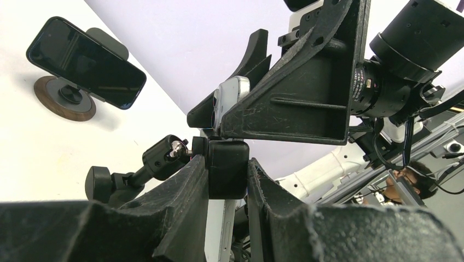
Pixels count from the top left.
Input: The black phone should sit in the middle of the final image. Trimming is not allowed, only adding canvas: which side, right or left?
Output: left
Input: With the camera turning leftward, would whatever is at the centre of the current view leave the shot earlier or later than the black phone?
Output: earlier
